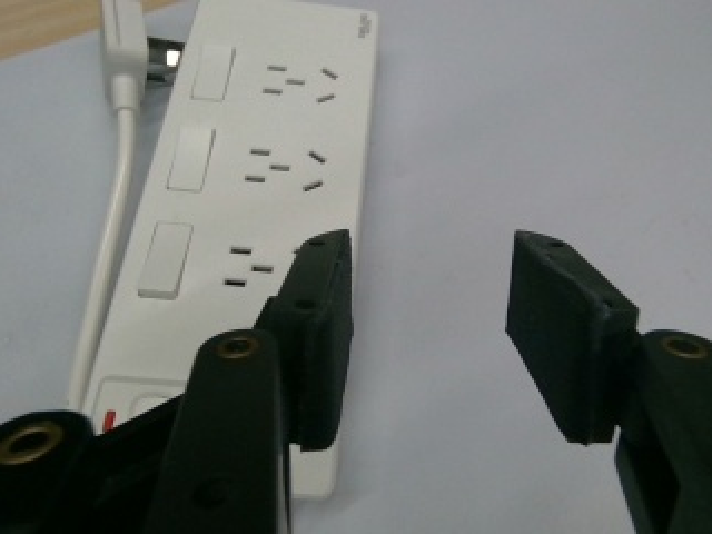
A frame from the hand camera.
Query: Which one is closer up, the surface at (523, 290) or the surface at (637, 181)?
(a) the surface at (523, 290)
(b) the surface at (637, 181)
Result: (a) the surface at (523, 290)
Query: how far between the surface at (637, 181) and the surface at (325, 63)
(a) 239mm
(b) 161mm
Result: (b) 161mm
Query: farther from camera: the surface at (145, 116) or the surface at (165, 167)?
(a) the surface at (165, 167)
(b) the surface at (145, 116)
Result: (b) the surface at (145, 116)
Query: distance camera the surface at (18, 281)
(a) 206mm
(b) 707mm
(c) 111mm
(d) 381mm
Result: (a) 206mm
Query: Quick one: depth of the surface at (325, 63)?
(a) 218mm
(b) 576mm
(c) 355mm
Result: (a) 218mm
